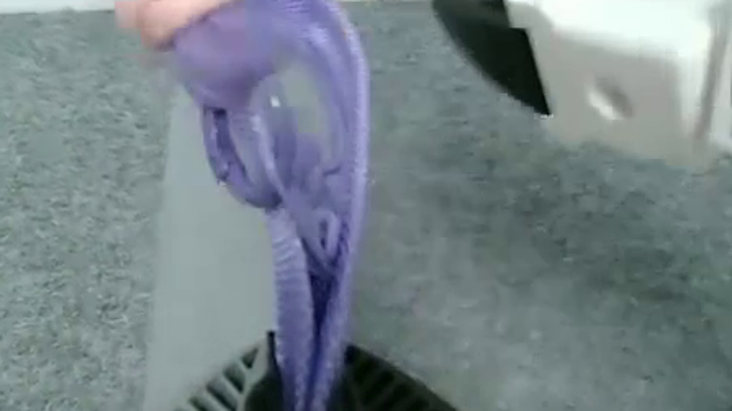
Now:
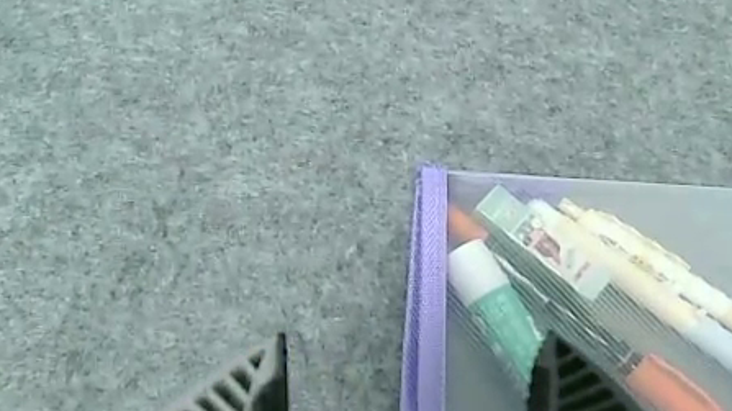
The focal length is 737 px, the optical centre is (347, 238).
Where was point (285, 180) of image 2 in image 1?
[7, 372]
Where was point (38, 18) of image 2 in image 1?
out of view
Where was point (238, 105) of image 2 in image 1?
out of view
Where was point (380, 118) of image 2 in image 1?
[95, 288]
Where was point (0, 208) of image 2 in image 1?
out of view
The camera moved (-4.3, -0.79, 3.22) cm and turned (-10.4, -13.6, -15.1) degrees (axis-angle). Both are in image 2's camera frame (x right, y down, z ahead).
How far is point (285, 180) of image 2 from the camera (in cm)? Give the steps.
In image 1: (7, 372)
Lens distortion: small
With the camera's turn undone = (7, 372) rotated by (10.4, 13.6, 15.1) degrees = (198, 169)
Shift in x = 198 − 285 = -87 px
Pixels from centre = 198 − 347 = -149 px
Depth = (focal length × move right − pixels from centre × move ahead) / shift = (737 × (-4.3) − (-149) × 3.22) / (-87) = (-3169.1 − (-479.78)) / (-87) = -2689.32 / (-87) = 30.9 cm
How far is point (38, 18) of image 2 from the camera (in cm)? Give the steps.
In image 1: out of view, so can't triangulate
Depth by eye ≈ 34.1 cm
